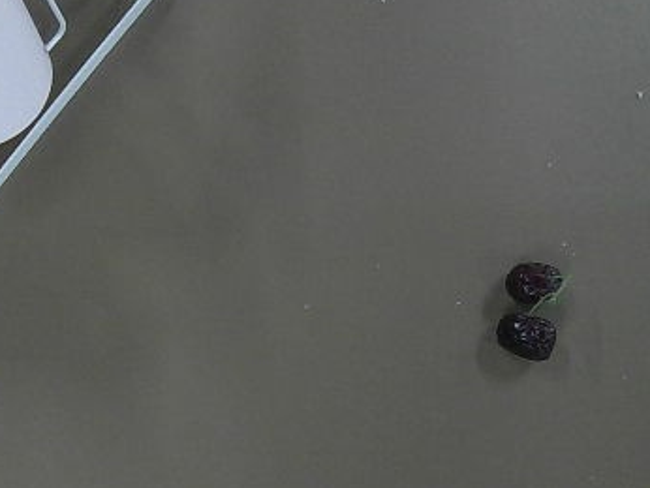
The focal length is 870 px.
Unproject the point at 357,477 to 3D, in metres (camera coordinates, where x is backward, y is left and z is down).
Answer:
(-0.464, -0.017, 0.123)

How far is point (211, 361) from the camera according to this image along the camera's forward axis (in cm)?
46.4

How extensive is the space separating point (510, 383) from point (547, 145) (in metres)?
0.137

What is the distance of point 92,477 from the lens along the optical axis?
1.463ft

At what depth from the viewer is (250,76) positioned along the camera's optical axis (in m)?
0.495

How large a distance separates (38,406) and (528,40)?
13.53 inches

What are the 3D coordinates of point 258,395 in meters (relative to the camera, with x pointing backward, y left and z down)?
(-0.465, 0.036, 0.081)

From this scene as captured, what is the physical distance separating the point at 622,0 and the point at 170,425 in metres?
0.358

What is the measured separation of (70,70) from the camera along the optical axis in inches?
18.92

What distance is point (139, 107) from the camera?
0.483 meters

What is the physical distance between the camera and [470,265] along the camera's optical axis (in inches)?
19.37

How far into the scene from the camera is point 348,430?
1.534 feet

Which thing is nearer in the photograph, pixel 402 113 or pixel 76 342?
pixel 76 342

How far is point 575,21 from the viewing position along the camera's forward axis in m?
0.525

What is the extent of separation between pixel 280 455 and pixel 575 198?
21.8 centimetres

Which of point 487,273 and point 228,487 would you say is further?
point 487,273

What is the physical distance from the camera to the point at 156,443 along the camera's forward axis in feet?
1.487

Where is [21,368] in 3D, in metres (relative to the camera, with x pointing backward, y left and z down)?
(-0.451, 0.160, 0.066)

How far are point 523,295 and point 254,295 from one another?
0.471 ft

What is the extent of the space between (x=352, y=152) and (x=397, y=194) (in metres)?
0.034

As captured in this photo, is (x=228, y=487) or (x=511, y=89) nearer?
(x=228, y=487)
